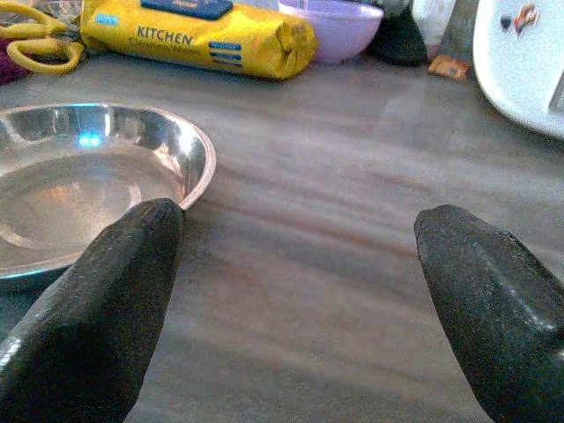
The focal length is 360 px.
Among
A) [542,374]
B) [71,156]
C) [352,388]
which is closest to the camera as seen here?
[542,374]

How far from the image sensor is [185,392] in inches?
4.54

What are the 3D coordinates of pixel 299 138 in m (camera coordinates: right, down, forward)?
(0.012, -0.051, 0.271)

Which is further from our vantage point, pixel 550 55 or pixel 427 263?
pixel 550 55

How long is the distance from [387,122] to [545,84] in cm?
12.2

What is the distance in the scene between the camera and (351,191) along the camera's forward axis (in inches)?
8.58

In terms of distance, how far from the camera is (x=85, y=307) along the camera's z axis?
0.184 feet

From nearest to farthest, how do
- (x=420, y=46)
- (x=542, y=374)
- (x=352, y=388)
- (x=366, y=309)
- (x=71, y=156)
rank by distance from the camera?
(x=542, y=374), (x=352, y=388), (x=366, y=309), (x=71, y=156), (x=420, y=46)

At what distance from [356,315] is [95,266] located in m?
0.107

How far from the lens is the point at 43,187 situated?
20.0 cm

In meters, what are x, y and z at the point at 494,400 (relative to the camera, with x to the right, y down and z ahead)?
(0.039, 0.036, 0.066)

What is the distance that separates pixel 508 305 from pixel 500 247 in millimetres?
13

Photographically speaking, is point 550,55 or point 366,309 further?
point 550,55

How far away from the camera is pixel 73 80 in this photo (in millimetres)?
338

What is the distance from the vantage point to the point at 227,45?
343mm

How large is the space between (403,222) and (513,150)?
0.151m

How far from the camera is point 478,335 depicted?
6.9cm

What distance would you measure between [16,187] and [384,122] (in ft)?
0.879

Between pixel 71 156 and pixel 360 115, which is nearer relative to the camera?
pixel 71 156

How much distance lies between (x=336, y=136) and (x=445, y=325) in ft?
0.699

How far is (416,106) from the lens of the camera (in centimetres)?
34.6

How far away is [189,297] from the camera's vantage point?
14.6cm

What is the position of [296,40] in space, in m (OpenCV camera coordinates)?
(0.013, -0.168, 0.362)
